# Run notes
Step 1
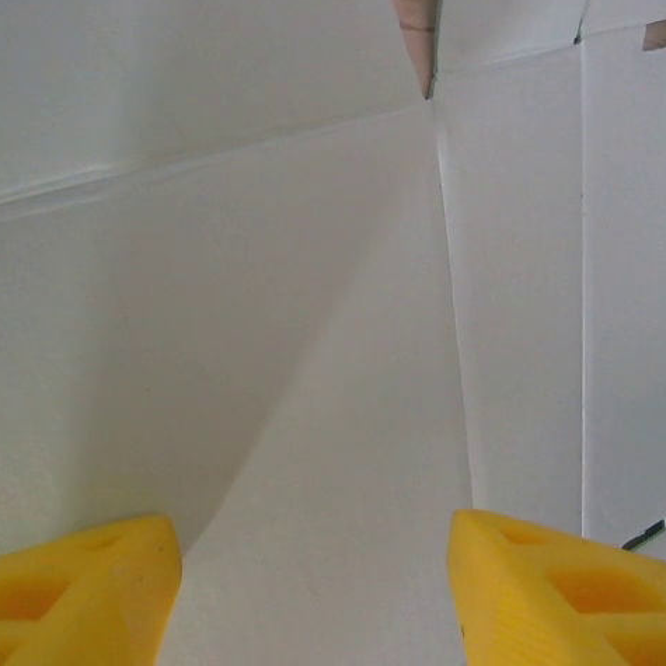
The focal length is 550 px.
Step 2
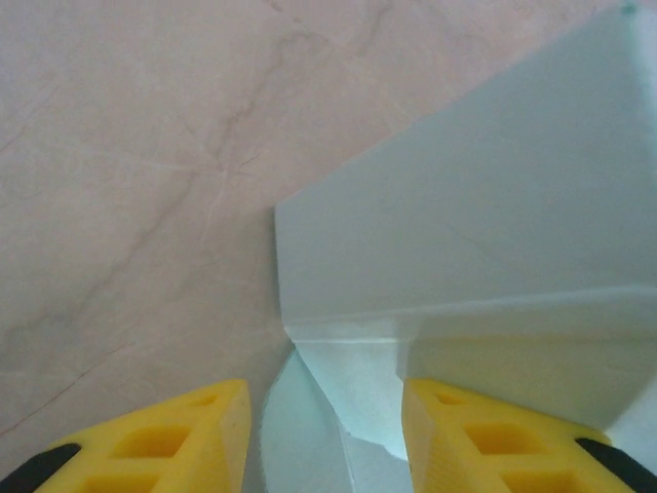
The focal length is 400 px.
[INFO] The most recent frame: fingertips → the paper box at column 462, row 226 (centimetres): 5
